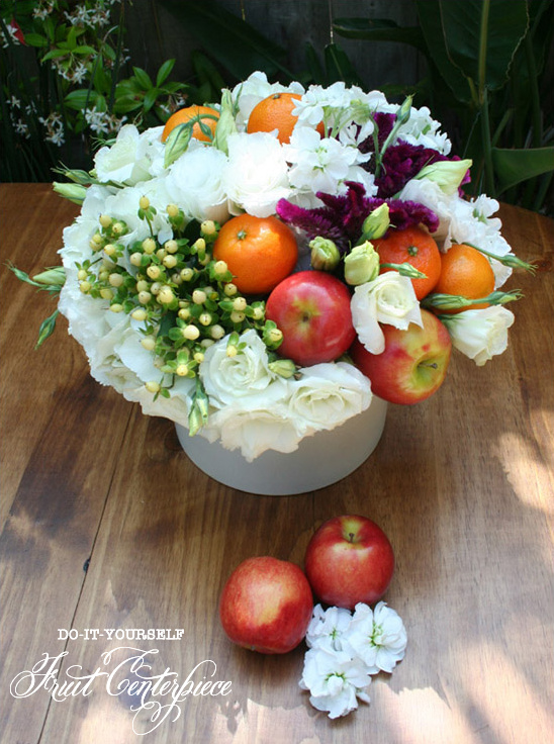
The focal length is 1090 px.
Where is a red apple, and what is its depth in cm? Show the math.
Location: (266, 605)
Opposite edges: (266, 556), (267, 653)
Span in the image = √((267 - 266)² + (653 - 556)²) = 97 px
True span ≈ 7.1 cm
Distance from the camera = focal length × true span / span in the image = 1090 × 7.1 / 97 = 79.8 cm
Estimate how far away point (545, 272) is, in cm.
112.2
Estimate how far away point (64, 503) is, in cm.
91.6
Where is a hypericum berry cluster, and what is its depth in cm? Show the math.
Location: (172, 291)
Opposite edges: (97, 230), (275, 348)
Span in the image = √((275 - 97)² + (348 - 230)²) = 214 px
True span ≈ 15.7 cm
Distance from the camera = focal length × true span / span in the image = 1090 × 15.7 / 214 = 80.0 cm
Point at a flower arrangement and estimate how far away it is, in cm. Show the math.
Location: (334, 225)
Opposite edges: (42, 327), (495, 201)
Span in the image = √((495 - 42)² + (327 - 201)²) = 470 px
True span ≈ 35.2 cm
Distance from the camera = focal length × true span / span in the image = 1090 × 35.2 / 470 = 81.6 cm
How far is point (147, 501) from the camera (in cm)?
91.5
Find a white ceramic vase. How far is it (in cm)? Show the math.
Location: (295, 464)
Opposite edges: (204, 472), (378, 442)
Span in the image = √((378 - 204)² + (472 - 442)²) = 177 px
True span ≈ 14.6 cm
Distance from the camera = focal length × true span / span in the image = 1090 × 14.6 / 177 = 89.9 cm
